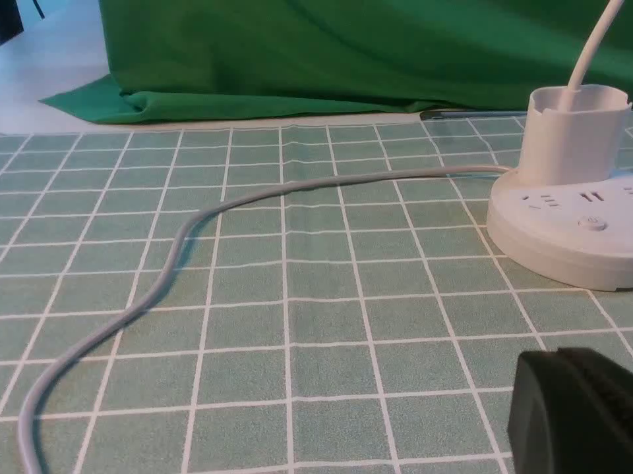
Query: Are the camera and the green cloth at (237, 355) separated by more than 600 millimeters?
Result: Nope.
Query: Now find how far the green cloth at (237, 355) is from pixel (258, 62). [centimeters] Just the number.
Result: 38.8
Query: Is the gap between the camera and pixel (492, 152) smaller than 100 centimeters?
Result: Yep.
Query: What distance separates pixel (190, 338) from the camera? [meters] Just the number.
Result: 0.345
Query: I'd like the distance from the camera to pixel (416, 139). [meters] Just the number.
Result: 0.570
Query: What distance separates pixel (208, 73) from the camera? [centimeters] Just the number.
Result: 62.7
